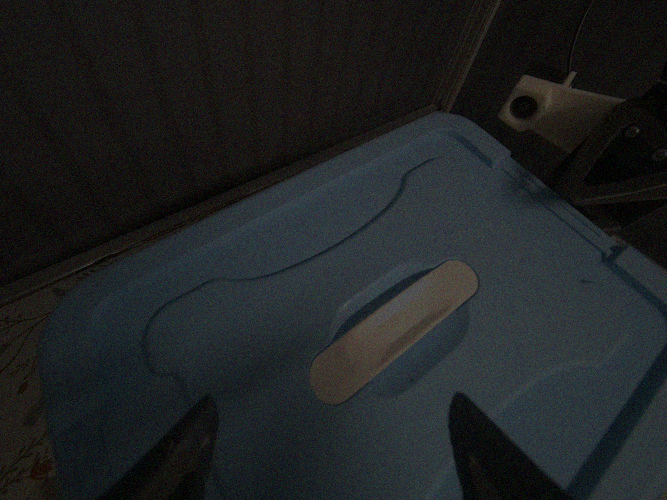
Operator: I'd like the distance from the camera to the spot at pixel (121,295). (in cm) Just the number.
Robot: 16.3
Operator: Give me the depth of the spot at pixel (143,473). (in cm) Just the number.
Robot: 6.3
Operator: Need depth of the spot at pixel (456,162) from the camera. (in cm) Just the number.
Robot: 23.2
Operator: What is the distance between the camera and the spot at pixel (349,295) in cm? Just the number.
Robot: 17.2
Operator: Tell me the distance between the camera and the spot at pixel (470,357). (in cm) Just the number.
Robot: 15.9
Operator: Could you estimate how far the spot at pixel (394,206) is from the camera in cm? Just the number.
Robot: 19.6
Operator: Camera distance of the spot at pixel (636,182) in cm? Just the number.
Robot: 17.8
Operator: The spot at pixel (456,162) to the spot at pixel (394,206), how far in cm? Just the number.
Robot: 8.1
